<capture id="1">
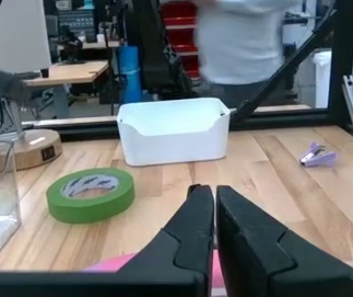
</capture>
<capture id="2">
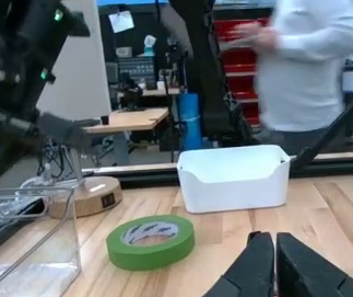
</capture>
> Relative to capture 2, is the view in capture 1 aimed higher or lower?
lower
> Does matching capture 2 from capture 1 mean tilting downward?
no
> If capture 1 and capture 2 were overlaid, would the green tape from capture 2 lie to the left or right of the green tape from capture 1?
right
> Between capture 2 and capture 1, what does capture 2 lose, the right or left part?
right
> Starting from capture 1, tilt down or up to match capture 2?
up
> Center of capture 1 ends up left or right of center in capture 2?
right
